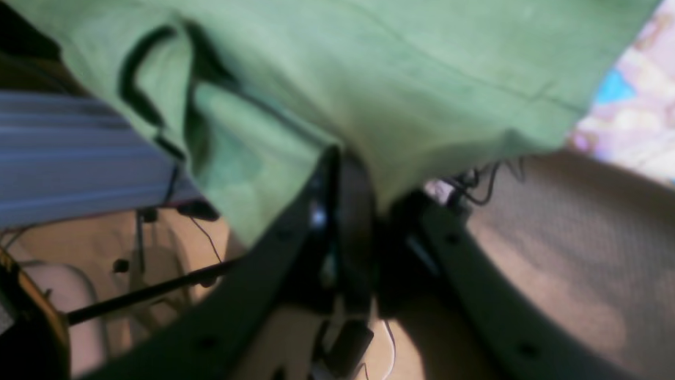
What's the z-distance of point column 240, row 320 from the camera, in cm? Just the number. -> 6.4
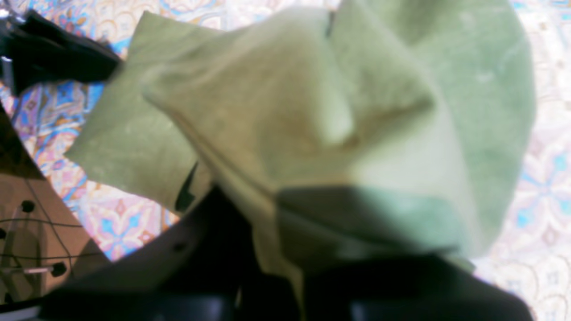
What's the z-distance of point column 506, row 228 from the camera, in cm? Just the number. -> 16.5
